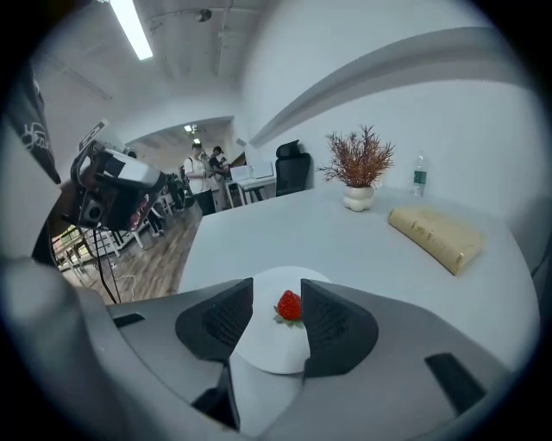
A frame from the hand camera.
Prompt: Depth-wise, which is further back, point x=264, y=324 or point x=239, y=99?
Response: Point x=239, y=99

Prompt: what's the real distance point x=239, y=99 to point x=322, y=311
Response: 328.6cm

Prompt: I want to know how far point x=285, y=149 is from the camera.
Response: 133.3cm

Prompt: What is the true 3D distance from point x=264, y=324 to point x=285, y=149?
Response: 149.5cm

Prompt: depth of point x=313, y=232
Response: 32.9cm

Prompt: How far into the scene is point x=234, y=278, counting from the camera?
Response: 21.8cm

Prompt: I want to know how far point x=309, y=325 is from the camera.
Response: 8.8cm

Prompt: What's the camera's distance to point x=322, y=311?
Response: 7.7cm

